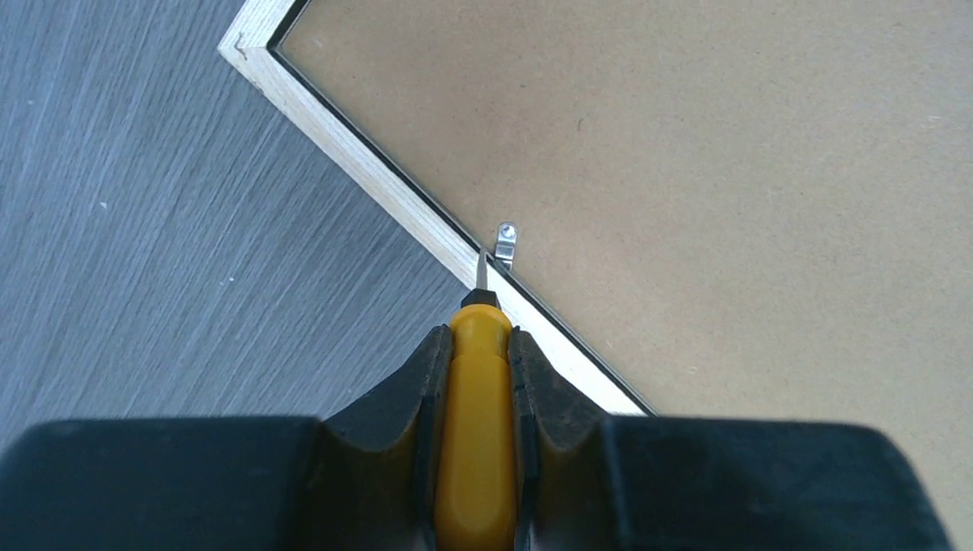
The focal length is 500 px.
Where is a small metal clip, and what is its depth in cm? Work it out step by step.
Position in the image: (505, 247)
Edge pixels: (501, 264), (510, 222)
Size in pixels = √((510 - 501)² + (264 - 222)²) = 43 px
Real size ≈ 1.9 cm
Distance = focal length · real size / size in pixels = 500 · 1.9 / 43 = 22.1 cm
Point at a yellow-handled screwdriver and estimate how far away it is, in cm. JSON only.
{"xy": [477, 462], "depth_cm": 9.1}
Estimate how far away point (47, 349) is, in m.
0.28
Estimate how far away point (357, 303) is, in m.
0.25
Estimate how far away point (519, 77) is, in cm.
19.4
